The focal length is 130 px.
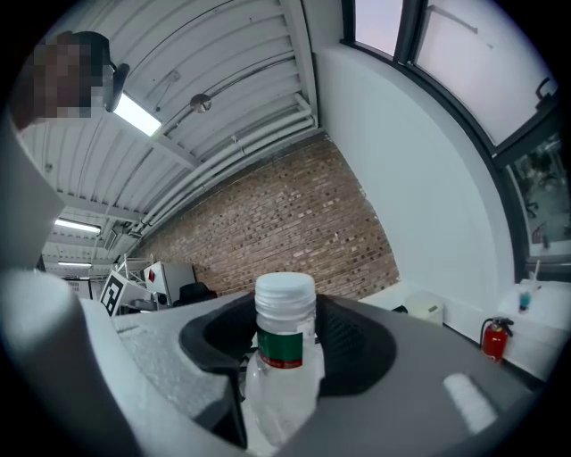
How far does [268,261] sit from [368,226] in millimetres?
1236

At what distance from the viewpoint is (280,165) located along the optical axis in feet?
5.652

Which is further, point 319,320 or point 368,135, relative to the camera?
point 368,135

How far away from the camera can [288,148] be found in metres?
1.743

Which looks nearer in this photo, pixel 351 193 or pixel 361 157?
pixel 361 157

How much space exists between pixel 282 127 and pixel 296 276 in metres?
1.880

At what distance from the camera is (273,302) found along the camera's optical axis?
7.8 cm

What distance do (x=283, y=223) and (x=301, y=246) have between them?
34.6cm

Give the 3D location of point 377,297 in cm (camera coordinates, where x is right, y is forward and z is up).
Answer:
(99.8, 121.4, -77.7)

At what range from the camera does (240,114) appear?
137.3 cm

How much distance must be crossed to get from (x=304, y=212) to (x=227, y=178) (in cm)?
129.4

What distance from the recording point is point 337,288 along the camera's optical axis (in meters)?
1.351

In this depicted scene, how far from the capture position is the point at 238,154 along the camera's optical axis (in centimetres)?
155.2

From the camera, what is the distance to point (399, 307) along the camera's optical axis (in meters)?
1.089

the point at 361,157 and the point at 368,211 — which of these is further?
the point at 368,211

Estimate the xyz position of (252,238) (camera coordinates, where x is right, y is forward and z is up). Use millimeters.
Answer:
(-429, 1648, -145)

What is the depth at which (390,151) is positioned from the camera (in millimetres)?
761
